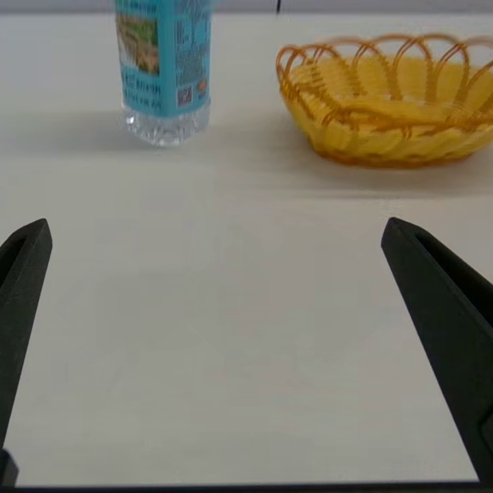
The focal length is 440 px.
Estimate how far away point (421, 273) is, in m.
0.10
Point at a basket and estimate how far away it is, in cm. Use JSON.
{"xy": [411, 96], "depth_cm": 34.4}
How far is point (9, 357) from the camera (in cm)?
8.8
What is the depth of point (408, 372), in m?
0.19
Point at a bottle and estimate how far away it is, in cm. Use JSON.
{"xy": [163, 69], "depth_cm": 28.7}
